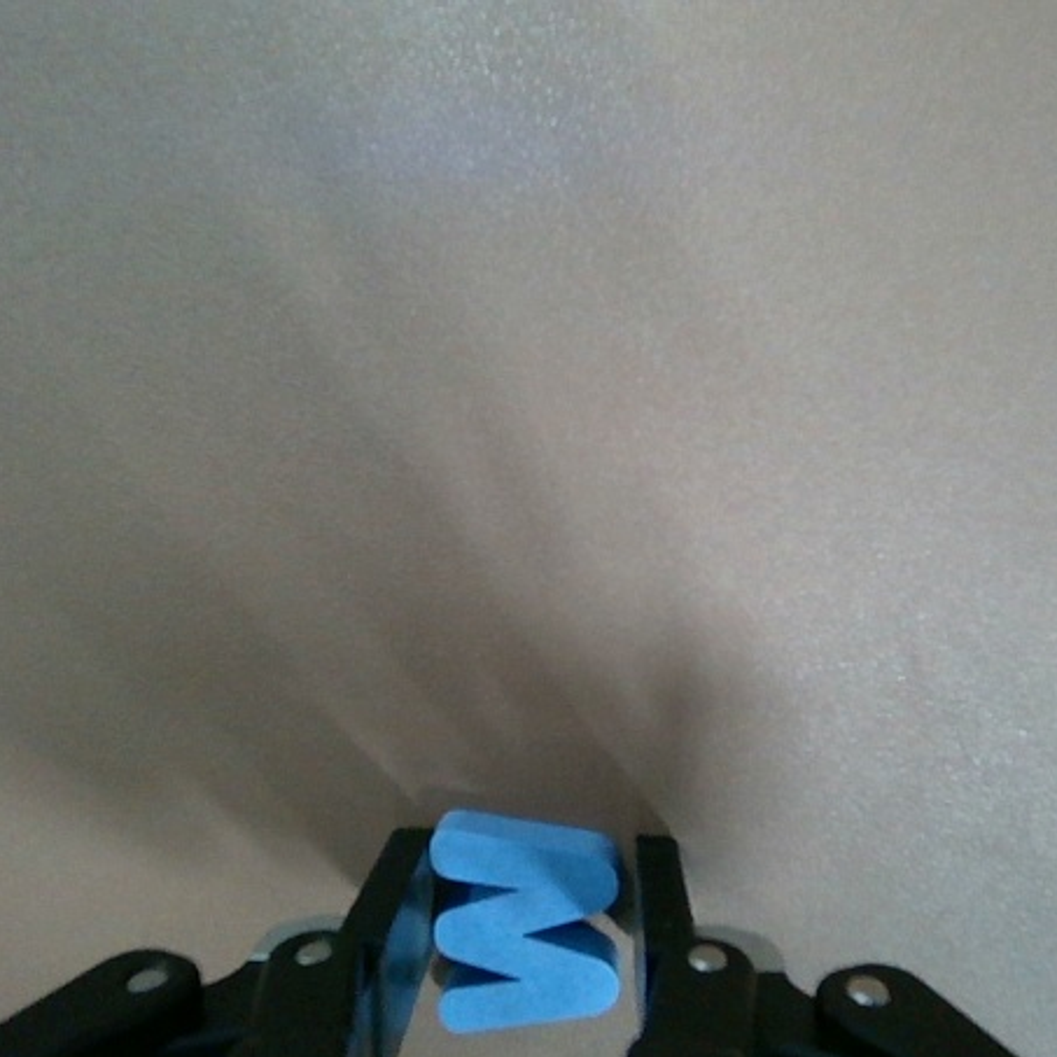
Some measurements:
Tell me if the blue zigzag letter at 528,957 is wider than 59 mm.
no
